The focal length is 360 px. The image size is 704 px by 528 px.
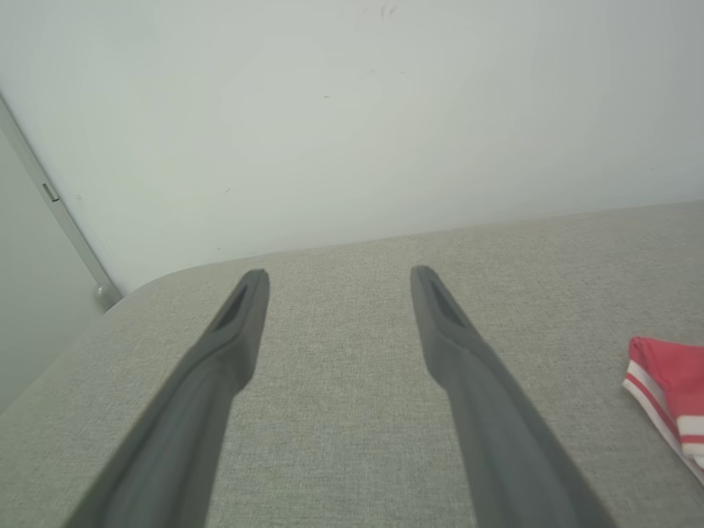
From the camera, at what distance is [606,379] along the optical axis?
0.210 meters

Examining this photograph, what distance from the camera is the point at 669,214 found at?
0.359 meters

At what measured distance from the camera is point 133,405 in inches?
10.96

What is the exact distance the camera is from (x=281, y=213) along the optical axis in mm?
649

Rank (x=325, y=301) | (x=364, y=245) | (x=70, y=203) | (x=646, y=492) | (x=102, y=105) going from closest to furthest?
(x=646, y=492), (x=325, y=301), (x=364, y=245), (x=102, y=105), (x=70, y=203)

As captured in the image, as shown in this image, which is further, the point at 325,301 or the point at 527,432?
the point at 325,301

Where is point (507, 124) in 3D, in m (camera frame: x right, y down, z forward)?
(0.233, -0.209, 0.522)

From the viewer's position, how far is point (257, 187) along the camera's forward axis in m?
0.628

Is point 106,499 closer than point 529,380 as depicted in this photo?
Yes

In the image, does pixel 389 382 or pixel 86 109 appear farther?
pixel 86 109

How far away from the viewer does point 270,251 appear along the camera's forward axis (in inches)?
27.28

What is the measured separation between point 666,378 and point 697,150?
541 millimetres

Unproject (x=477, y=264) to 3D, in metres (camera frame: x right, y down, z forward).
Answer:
(0.122, 0.000, 0.346)

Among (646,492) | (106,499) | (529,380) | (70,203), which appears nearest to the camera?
(106,499)

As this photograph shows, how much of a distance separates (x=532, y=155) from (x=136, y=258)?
775 millimetres

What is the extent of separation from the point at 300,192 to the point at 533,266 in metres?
0.415

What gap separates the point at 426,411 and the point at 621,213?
0.341m

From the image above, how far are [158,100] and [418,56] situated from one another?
0.416 m

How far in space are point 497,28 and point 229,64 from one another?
15.24 inches

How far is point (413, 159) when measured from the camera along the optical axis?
1.862 feet

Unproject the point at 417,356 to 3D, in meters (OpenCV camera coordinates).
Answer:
(0.047, 0.066, 0.257)

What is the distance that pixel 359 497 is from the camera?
0.613 ft

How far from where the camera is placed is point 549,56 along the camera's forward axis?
470 mm
